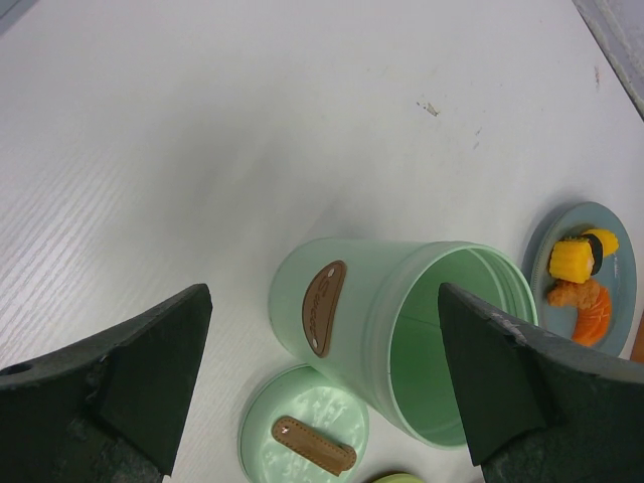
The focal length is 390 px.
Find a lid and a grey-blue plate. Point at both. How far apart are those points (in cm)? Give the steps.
Lid: pixel (305, 428), depth ≈ 29.3 cm
Grey-blue plate: pixel (618, 276), depth ≈ 51.5 cm
Offset in the image plane ≈ 41.3 cm
Depth offset = 51.5 - 29.3 = 22.2 cm
Distance = √(offset in the image plane² + depth offset²) = √(41.3² + 22.2²) = 46.9 cm
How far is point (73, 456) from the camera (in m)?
0.070
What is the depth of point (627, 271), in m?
0.516
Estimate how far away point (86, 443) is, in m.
0.073
